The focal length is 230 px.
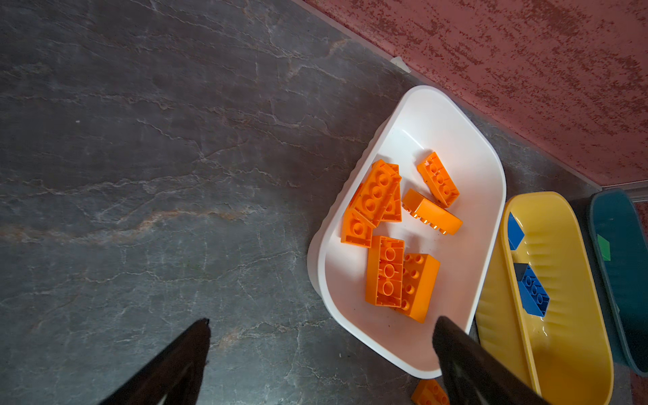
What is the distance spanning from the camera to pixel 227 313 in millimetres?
197

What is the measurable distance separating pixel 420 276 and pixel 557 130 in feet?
1.366

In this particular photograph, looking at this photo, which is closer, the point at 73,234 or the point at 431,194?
the point at 73,234

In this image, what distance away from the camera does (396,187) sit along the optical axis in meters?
0.247

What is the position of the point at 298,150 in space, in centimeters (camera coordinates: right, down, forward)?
(-2.4, -5.1, 24.6)

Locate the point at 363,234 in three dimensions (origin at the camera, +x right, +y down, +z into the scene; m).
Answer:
(0.045, 0.034, 0.245)

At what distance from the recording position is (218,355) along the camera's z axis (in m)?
0.190

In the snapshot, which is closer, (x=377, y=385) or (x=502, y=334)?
(x=377, y=385)

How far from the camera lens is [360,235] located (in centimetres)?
24.0

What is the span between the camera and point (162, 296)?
0.599 feet

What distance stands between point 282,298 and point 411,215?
16.4cm

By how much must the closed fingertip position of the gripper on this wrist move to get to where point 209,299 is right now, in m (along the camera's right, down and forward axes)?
(-0.095, 0.028, 0.100)

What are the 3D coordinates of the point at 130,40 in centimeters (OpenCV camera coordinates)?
(-17.1, -13.5, 20.4)

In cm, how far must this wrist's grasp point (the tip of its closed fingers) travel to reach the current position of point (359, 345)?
17.4

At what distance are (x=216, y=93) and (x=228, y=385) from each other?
0.246 meters

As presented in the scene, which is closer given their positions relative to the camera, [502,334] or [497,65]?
[502,334]

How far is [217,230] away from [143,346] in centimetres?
9.5

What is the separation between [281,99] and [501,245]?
0.942ft

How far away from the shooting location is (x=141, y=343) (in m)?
0.173

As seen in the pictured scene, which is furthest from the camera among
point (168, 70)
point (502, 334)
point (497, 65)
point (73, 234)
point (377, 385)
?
point (497, 65)

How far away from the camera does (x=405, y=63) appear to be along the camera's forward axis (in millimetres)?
358

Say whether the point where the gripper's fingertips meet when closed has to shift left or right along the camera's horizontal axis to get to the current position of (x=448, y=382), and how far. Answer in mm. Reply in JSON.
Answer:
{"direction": "right", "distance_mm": 48}

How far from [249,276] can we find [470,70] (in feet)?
1.325

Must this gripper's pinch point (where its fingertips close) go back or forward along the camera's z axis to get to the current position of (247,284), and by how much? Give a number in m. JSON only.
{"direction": "forward", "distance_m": 0.113}

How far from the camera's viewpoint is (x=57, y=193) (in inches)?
6.66

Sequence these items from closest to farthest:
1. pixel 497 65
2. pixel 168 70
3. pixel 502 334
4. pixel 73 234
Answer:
pixel 73 234
pixel 168 70
pixel 502 334
pixel 497 65

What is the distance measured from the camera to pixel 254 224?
21.8cm
